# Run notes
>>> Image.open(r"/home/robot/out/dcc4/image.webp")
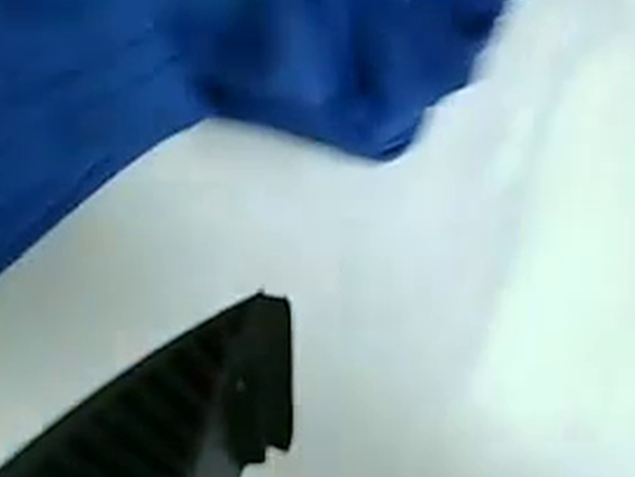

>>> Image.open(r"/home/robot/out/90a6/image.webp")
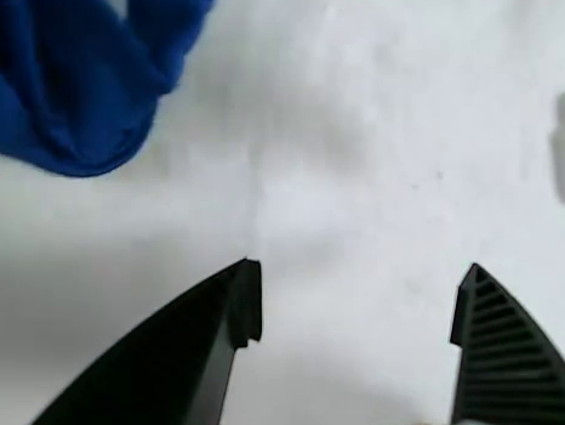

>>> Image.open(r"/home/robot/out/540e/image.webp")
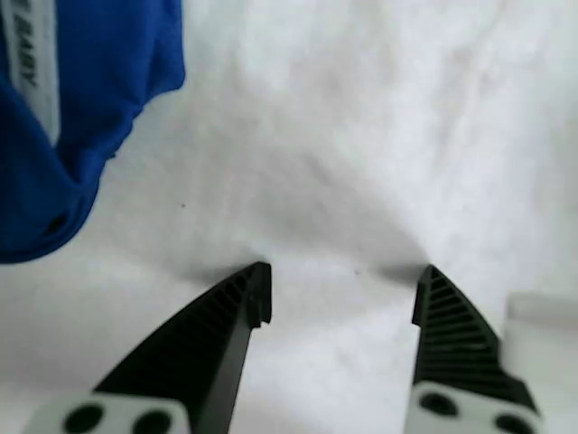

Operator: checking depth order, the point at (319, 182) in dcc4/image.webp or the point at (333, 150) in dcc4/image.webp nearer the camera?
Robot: The point at (333, 150) in dcc4/image.webp.
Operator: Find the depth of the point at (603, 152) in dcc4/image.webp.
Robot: Approximately 21.3 cm.
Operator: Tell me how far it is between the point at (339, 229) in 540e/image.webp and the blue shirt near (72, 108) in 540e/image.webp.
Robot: Approximately 7.0 cm.
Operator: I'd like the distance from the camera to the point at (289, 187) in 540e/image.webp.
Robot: Approximately 10.7 cm.
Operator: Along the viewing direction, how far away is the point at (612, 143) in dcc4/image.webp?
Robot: Approximately 21.2 cm.
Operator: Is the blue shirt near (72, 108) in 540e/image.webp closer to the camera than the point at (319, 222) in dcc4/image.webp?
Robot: Yes.
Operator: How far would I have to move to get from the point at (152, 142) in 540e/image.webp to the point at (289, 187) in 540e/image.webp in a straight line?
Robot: Approximately 3.6 cm.
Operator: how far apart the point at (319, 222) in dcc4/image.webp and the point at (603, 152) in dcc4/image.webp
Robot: Approximately 6.0 cm.
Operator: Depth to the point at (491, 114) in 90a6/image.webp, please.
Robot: Approximately 13.6 cm.
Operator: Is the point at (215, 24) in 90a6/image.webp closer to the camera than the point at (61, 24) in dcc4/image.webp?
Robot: Yes.
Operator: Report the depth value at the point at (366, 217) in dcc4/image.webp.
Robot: Approximately 22.2 cm.
